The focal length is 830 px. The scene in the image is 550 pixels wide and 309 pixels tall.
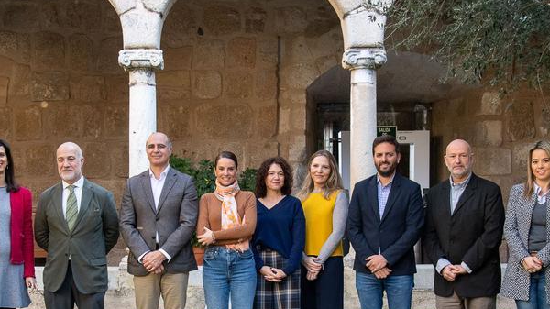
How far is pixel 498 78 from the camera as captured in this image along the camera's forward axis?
6665 millimetres

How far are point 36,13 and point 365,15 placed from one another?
5.92 meters

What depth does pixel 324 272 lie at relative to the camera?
5.43 m

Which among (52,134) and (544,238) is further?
(52,134)

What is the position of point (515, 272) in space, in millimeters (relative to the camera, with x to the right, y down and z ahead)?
(1439, 710, 4972)

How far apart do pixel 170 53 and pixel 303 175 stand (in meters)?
2.72

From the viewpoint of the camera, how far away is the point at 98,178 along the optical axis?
12.4m

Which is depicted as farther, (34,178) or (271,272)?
(34,178)

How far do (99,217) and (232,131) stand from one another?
730cm

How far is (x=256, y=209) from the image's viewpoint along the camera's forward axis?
5.21 m

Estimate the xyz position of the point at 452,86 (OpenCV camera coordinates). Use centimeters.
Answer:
(274, -104, 1300)

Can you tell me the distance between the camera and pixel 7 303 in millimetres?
5061

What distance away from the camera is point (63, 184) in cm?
516

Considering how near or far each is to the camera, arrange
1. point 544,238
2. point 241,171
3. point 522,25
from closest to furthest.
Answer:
point 544,238
point 522,25
point 241,171

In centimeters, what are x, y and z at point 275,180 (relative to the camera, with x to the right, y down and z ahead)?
(0, 17, 539)

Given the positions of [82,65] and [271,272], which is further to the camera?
[82,65]

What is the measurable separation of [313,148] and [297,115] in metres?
0.90

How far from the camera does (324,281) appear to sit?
5.44 m

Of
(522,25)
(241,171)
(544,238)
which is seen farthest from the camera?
(241,171)

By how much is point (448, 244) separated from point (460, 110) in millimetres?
8207

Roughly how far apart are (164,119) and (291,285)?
7.46 metres

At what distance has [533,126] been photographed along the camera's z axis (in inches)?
498

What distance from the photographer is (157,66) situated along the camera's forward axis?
907 cm
